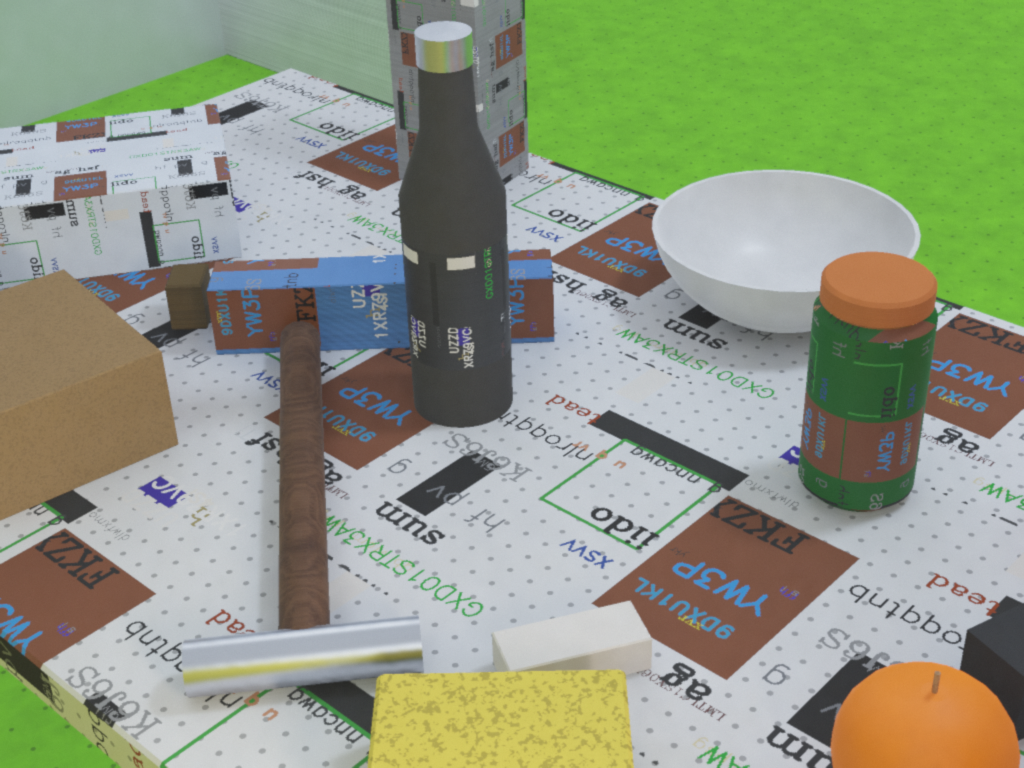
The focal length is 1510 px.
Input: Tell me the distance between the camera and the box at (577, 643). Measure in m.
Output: 0.701 meters
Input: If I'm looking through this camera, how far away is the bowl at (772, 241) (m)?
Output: 1.038 meters
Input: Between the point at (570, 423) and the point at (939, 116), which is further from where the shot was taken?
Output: the point at (939, 116)
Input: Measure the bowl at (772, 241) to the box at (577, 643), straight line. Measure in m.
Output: 0.429 meters
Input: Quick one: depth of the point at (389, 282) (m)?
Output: 0.937 meters
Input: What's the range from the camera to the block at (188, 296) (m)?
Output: 0.975 meters
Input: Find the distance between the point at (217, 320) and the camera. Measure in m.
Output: 0.948 meters
